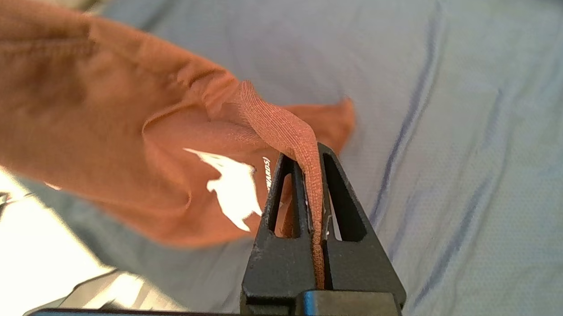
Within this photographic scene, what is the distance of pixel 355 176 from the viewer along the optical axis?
0.452 meters

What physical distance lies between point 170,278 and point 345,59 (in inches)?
19.02

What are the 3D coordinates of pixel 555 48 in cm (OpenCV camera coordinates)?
(52.4, -20.9, 55.1)

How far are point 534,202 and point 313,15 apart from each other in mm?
499

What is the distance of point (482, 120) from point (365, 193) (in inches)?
9.78

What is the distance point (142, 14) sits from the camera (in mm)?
538

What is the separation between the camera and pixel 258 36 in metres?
0.551

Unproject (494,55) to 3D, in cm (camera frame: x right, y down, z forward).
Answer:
(40.4, -19.6, 54.5)

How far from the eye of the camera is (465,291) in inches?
15.91

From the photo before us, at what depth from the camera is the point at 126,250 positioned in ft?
1.489

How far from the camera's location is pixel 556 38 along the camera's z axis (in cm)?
56.0

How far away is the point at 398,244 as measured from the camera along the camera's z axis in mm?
436

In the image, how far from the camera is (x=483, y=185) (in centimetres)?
45.5

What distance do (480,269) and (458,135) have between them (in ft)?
0.698
